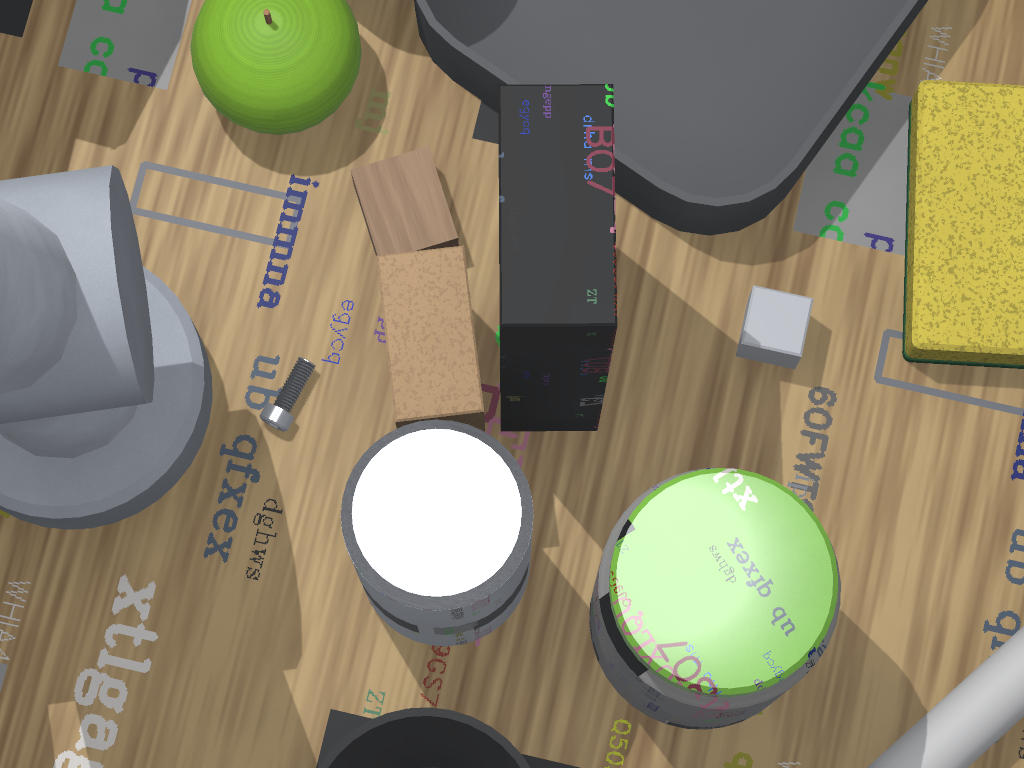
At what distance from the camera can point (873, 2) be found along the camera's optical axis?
1002mm

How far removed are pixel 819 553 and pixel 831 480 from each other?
12.9 cm

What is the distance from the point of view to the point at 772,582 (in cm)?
83.4

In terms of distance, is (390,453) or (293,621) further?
(293,621)

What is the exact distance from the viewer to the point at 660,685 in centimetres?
84.5

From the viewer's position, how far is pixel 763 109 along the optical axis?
99.2cm

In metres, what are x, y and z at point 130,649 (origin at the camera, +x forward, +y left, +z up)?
(0.948, 0.147, -0.103)

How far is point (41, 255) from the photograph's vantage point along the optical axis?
2.364 feet

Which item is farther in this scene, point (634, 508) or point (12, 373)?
point (634, 508)

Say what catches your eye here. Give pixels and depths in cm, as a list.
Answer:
- can (439, 531): 83.5 cm
- cube (774, 327): 95.1 cm

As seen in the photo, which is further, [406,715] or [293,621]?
[293,621]

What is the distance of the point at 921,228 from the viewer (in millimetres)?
957

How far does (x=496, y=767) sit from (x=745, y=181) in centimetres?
26.1

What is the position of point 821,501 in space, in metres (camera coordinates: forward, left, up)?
(0.961, -0.121, -0.046)

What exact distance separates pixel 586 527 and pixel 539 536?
19mm

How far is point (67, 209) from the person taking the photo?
79.1 centimetres

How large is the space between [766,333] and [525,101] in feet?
0.605

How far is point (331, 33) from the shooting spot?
3.100ft
